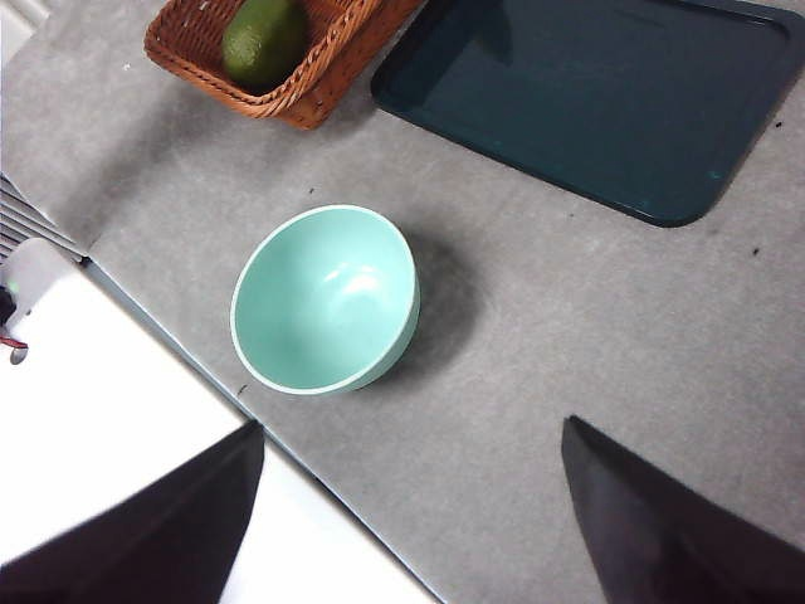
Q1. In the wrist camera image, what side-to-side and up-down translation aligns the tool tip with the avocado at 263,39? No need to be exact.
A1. 11 centimetres left, 10 centimetres up

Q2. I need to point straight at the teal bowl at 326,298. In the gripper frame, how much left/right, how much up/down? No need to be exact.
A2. 6 centimetres left, 7 centimetres down

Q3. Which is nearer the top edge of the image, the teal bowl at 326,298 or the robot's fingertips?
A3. the teal bowl at 326,298

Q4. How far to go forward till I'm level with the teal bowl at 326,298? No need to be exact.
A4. approximately 26 centimetres

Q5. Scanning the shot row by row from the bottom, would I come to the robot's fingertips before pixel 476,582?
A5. no

